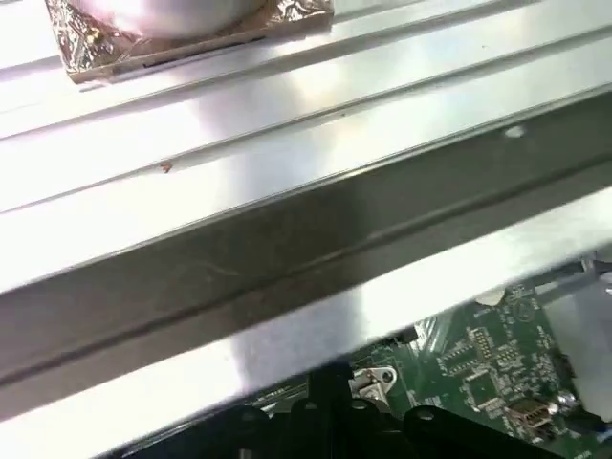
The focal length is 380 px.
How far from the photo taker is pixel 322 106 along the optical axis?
0.229 meters

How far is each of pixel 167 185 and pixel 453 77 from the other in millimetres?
190

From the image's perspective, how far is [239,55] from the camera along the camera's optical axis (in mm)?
230

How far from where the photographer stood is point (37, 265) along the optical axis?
0.664 ft

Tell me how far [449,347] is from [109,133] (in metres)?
0.221

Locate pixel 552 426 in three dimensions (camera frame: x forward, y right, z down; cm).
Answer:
(19.9, 13.1, 10.2)

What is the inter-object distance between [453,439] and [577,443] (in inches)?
6.38

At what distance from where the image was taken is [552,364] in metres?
0.205

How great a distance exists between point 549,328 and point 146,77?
10.64 inches

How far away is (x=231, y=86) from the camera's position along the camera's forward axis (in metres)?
0.226

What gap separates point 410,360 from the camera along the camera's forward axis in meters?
0.195

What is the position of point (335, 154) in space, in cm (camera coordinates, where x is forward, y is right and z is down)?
(22.5, 1.7, -4.7)

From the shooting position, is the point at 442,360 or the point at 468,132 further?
the point at 468,132

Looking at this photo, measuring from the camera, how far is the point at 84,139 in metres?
0.211

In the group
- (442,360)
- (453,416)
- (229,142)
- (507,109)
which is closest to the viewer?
(453,416)

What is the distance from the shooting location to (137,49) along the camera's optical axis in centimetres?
21.4

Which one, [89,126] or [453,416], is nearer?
[453,416]

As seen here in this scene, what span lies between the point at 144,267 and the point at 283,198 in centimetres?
8.6

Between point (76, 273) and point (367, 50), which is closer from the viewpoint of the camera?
point (76, 273)

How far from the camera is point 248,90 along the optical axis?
0.227m

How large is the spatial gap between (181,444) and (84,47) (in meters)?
0.218

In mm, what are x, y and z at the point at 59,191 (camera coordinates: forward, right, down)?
(204, -134, -23)

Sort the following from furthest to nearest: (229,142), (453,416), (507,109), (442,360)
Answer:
(507,109) > (229,142) > (442,360) > (453,416)
